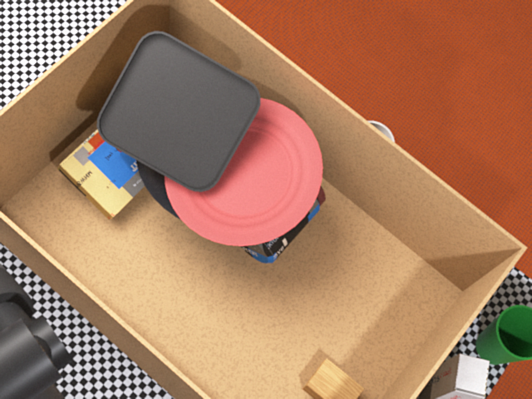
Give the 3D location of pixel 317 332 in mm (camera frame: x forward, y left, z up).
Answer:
(1150, -75, -192)

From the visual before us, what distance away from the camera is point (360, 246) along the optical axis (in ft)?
3.95

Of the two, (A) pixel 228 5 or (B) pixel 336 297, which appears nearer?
(B) pixel 336 297

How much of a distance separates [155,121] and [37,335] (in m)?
0.36

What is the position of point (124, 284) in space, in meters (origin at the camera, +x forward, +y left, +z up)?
(1.143, 0.202, -0.122)

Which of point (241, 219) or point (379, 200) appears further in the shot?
point (379, 200)

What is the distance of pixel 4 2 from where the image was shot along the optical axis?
1289mm

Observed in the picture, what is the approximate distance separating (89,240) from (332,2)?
1.37m

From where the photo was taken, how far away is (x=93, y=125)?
1226mm

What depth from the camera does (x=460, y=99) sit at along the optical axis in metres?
2.23

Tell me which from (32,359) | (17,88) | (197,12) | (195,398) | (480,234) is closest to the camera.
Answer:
(32,359)

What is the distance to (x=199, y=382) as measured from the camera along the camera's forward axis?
1.11 m

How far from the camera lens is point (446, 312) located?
3.869 ft

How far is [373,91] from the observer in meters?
2.21

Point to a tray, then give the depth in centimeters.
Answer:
(178, 111), 105.6 centimeters

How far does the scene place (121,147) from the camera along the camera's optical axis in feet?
3.48

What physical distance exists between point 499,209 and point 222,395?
1.25 meters

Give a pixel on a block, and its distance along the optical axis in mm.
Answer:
[332,383], 1086 mm

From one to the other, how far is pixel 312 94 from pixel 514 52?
1.43 meters
